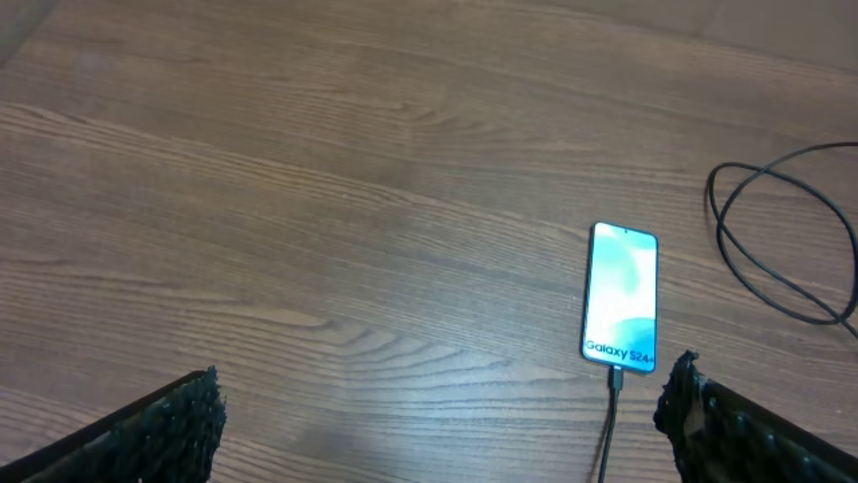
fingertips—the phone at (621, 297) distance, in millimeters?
421
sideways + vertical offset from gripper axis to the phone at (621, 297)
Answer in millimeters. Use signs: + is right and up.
203, -184
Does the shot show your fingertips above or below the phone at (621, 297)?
below
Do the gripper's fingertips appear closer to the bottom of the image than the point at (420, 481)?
no
